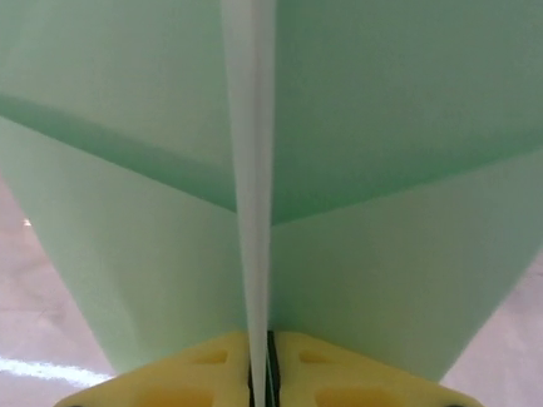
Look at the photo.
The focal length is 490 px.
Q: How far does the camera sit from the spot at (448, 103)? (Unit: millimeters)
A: 85mm.
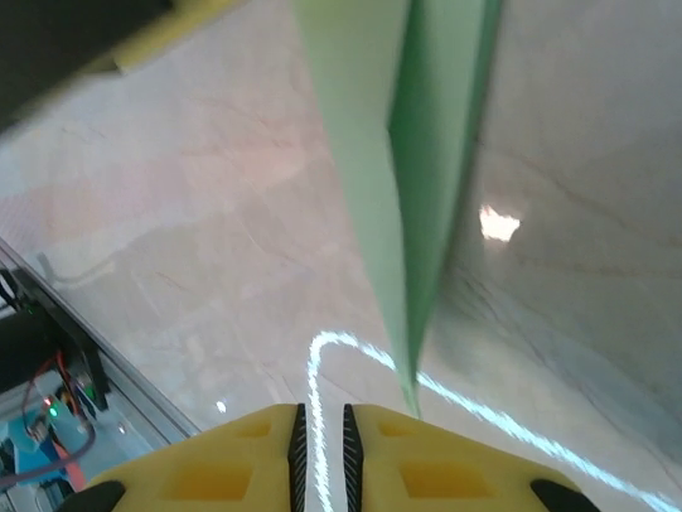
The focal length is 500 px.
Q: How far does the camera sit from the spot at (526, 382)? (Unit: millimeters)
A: 104mm.
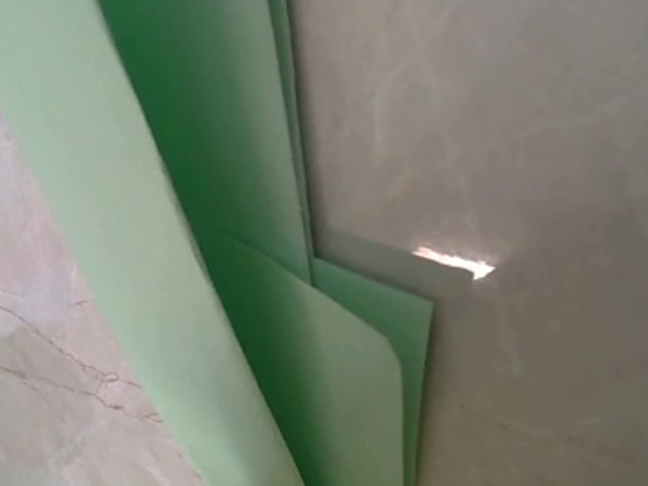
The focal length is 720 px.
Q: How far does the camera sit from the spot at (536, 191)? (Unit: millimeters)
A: 51mm.
